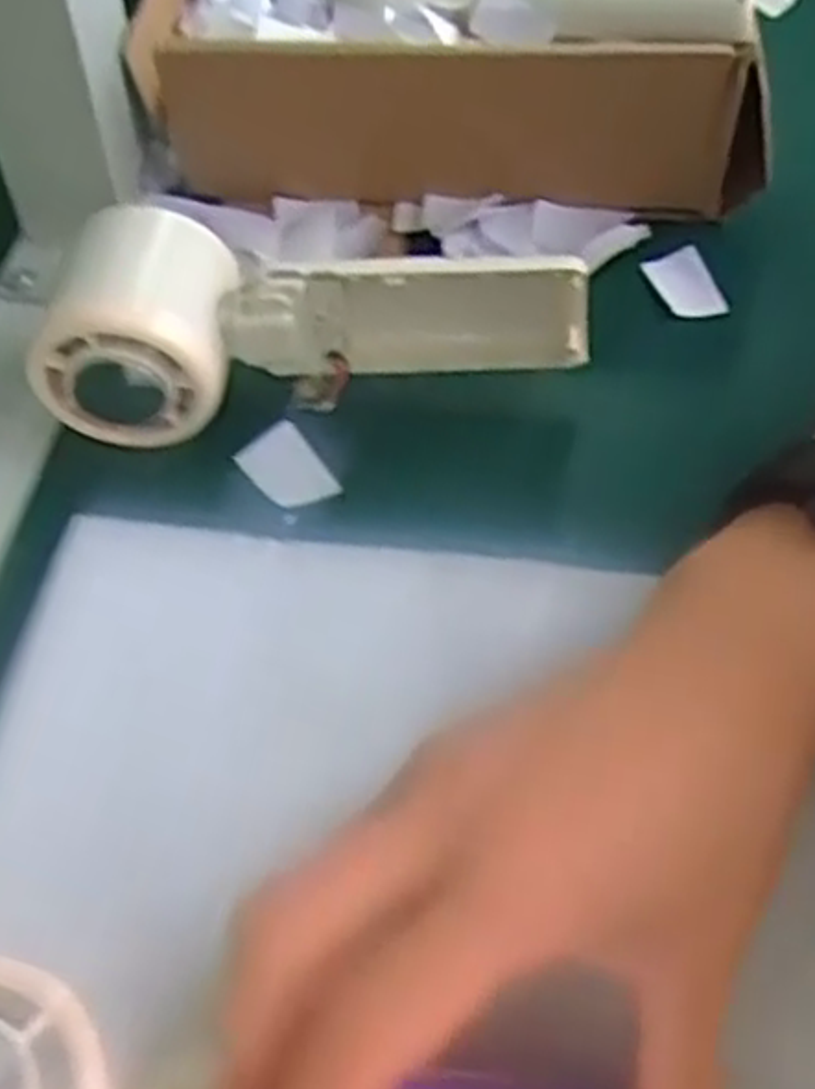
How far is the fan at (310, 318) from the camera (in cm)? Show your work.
Edges: (51, 296), (582, 363)
Physical size: about 16.6 cm
Size in pixels = sqrt((582 - 51)^2 + (363 - 296)^2) = 535 px
Focal length: about 1300 px
Distance from the camera = focal length * physical size / size in pixels = 1300 * 16.6 / 535 = 40.3 cm
